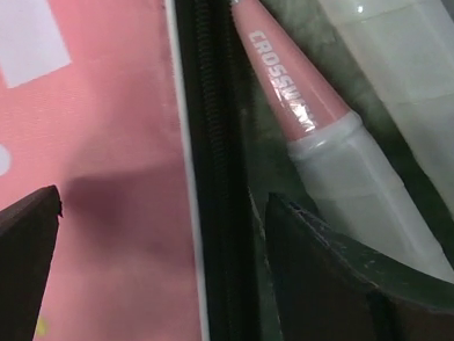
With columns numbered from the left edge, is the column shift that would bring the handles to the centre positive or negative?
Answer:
negative
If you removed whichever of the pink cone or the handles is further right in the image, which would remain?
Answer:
the pink cone
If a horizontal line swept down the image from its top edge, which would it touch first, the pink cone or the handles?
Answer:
the handles
